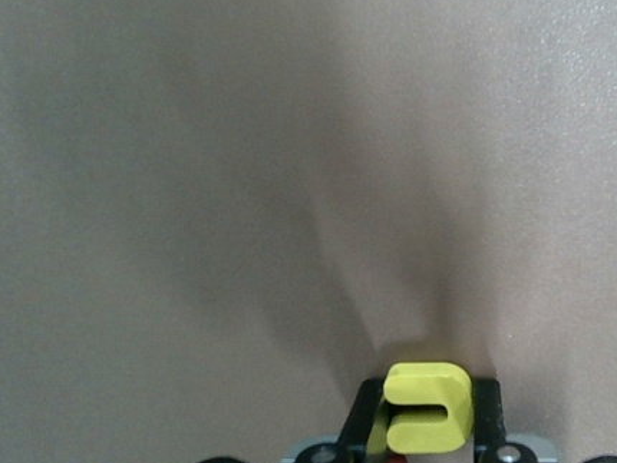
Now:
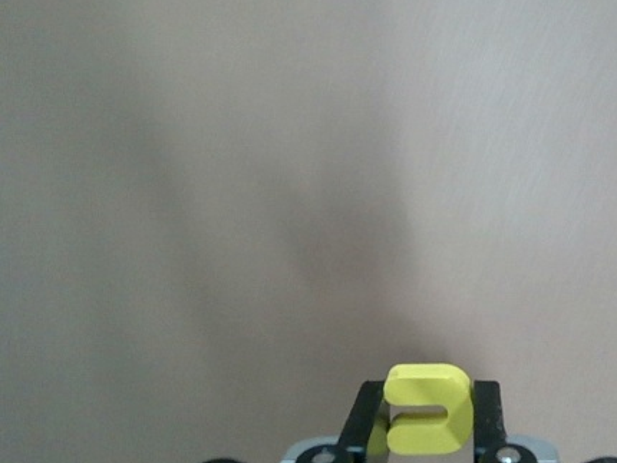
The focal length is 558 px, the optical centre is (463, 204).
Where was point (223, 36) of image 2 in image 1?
out of view
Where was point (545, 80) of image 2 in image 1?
out of view
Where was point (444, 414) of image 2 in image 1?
moved
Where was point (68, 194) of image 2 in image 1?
out of view
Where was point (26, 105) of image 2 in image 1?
out of view
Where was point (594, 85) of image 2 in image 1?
out of view
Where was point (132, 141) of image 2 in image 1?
out of view
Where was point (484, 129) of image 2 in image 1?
out of view
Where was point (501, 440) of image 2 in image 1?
on the gripper
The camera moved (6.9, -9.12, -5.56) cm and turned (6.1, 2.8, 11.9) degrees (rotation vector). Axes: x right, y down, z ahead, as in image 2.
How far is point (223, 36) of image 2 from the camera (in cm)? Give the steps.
Same point in image 1: out of view, so can't triangulate
Estimated depth ~ 18.9 cm
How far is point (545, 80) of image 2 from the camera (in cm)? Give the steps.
Same point in image 1: out of view, so can't triangulate
Estimated depth ~ 20.1 cm
